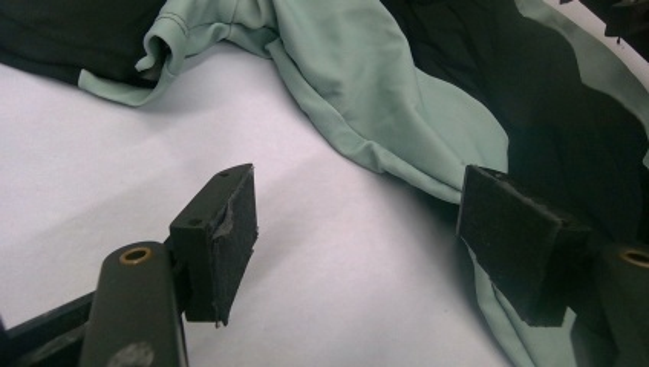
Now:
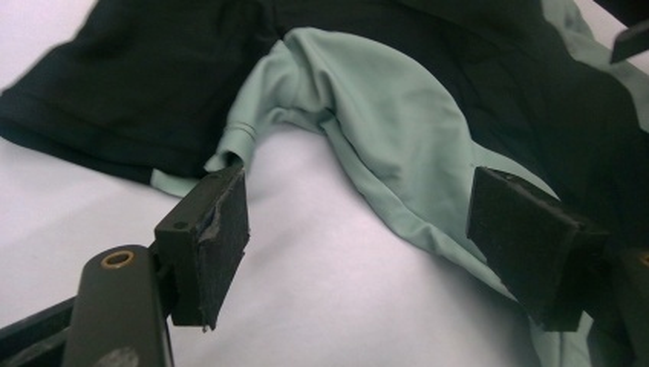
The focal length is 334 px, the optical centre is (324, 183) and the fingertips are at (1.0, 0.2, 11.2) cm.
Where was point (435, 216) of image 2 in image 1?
[378, 135]
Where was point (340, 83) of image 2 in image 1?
out of view
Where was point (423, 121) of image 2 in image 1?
[366, 42]
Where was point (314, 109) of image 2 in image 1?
[255, 25]
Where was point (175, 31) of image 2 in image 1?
out of view
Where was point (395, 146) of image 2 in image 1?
[337, 62]
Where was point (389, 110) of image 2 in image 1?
[331, 27]
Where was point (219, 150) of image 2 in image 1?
[147, 38]
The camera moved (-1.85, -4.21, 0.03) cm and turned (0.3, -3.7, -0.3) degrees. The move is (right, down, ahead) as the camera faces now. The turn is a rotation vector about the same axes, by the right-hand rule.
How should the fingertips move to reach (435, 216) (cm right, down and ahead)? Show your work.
Same point in image 1: (378, 135)
Lens distortion: small
With the camera's turn undone = (378, 135) rotated by (-0.3, 3.7, 0.3) degrees = (401, 137)
Disparity in y = 137 - 216 = -79 px
Pixels from centre = 137 - 183 = -46 px
Depth = (focal length * move down - pixels from centre * move ahead) / disparity = (334 * (-4.21) - (-46) * 0.03) / (-79) = (-1406.14 - (-1.38)) / (-79) = -1404.76 / (-79) = 17.8 cm
Right of the camera = (x - centre x) * depth / focal length = (435 - 324) * 17.8 / 334 = 5.9 cm
Down from the camera = (y - centre y) * depth / focal length = (216 - 183) * 17.8 / 334 = 1.8 cm
From the fingertips = (right, down, depth) - fingertips = (5.9, 1.8, 17.8) - (1.0, 0.2, 11.2) = (4.9, 1.6, 6.6) cm
If I closed now, would that point be between the fingertips? no
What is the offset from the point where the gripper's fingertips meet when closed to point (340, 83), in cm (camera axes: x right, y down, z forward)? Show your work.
Same point in image 1: out of view, so can't triangulate
Depth by eye: about 16.7 cm
Right of the camera = (x - centre x) * depth / focal length = (340 - 324) * 16.7 / 334 = 0.8 cm
Down from the camera = (y - centre y) * depth / focal length = (83 - 183) * 16.7 / 334 = -5.0 cm
From the fingertips = (right, down, depth) - fingertips = (0.8, -5.0, 16.7) - (1.0, 0.2, 11.2) = (-0.2, -5.2, 5.5) cm
If I closed now, would that point be between the fingertips? no
